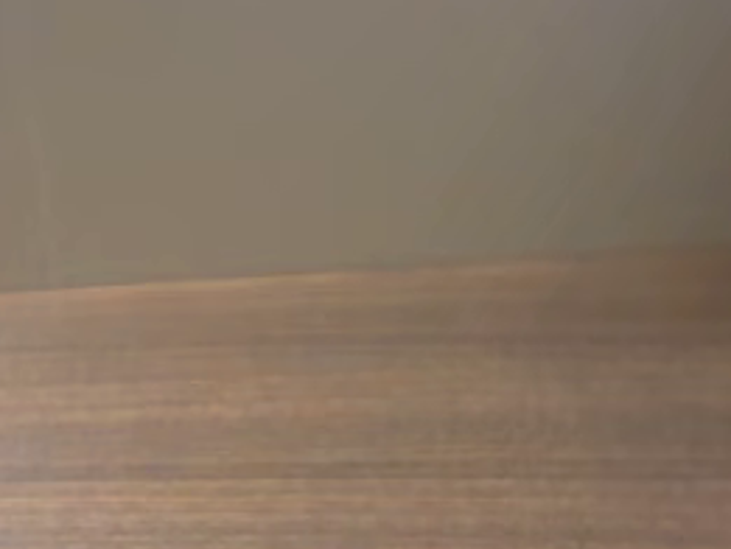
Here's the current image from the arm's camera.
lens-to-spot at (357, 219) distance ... 24.2 inches
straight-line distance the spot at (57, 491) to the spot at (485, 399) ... 8.6 inches
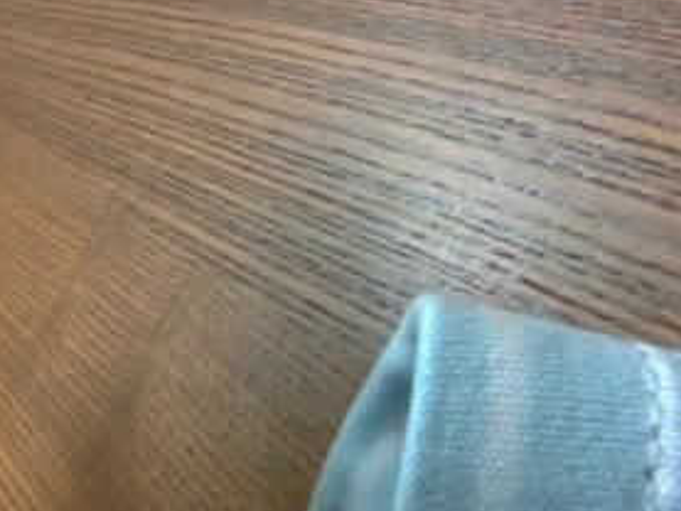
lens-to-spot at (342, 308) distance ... 5.1 inches
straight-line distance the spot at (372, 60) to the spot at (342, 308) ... 1.8 inches
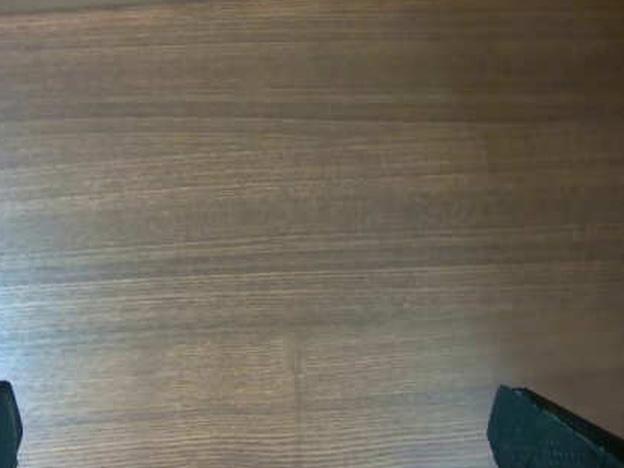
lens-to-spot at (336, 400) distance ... 13.7 inches
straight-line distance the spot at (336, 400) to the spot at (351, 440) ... 1.1 inches
